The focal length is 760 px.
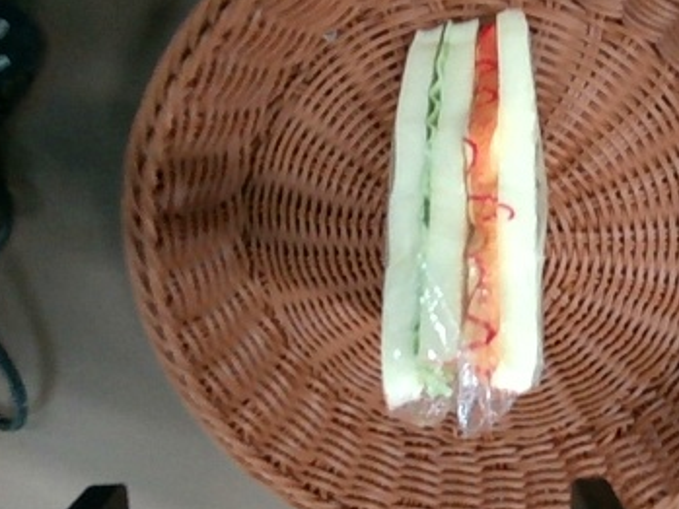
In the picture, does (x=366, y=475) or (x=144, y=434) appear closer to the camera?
(x=366, y=475)

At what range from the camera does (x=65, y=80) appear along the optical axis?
37.2 centimetres

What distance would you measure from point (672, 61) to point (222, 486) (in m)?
0.33

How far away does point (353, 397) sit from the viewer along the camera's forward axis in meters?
0.38

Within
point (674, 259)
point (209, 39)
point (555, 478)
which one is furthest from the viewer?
point (555, 478)

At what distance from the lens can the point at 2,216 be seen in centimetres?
39.8

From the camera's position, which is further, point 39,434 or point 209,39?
point 39,434

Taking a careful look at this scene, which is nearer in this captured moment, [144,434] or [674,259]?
[674,259]

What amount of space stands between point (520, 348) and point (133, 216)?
0.18 metres

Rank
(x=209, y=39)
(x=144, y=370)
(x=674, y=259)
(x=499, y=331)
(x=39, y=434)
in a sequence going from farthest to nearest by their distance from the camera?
(x=39, y=434) > (x=144, y=370) > (x=674, y=259) > (x=209, y=39) > (x=499, y=331)

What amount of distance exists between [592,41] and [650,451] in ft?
0.61

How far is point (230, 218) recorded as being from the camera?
35.6 cm

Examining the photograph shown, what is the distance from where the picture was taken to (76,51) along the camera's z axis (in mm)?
365

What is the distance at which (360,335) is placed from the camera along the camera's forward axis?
1.200ft

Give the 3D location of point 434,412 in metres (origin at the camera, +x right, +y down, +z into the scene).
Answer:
(0.030, 0.050, 0.235)

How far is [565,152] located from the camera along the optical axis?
0.998 feet

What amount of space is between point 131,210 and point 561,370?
0.668 ft

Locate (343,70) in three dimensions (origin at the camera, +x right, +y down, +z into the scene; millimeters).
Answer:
(2, -78, 323)

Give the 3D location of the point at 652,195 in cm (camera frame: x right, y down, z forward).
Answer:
(13.2, -2.5, 30.3)

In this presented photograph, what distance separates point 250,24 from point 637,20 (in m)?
0.15

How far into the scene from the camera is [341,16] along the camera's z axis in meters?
0.31

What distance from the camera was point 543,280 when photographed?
12.94 inches

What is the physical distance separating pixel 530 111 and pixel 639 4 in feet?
0.20
